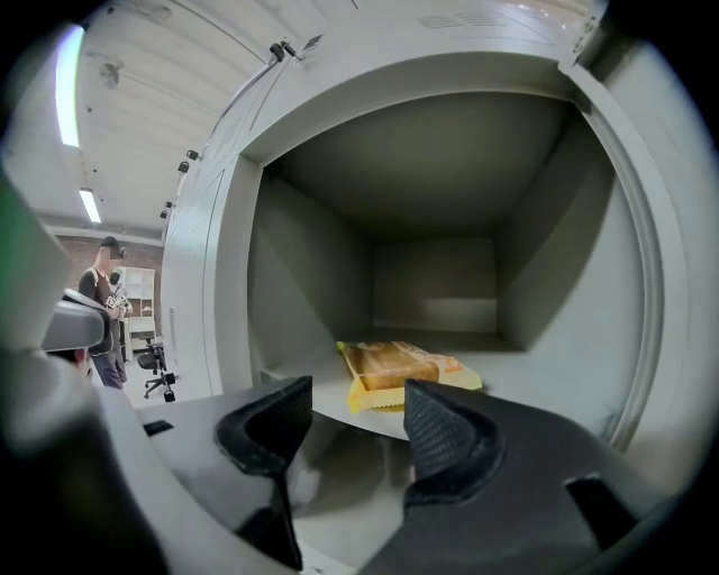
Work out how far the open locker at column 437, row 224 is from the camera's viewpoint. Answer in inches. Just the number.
12.4
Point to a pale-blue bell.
Not in view.
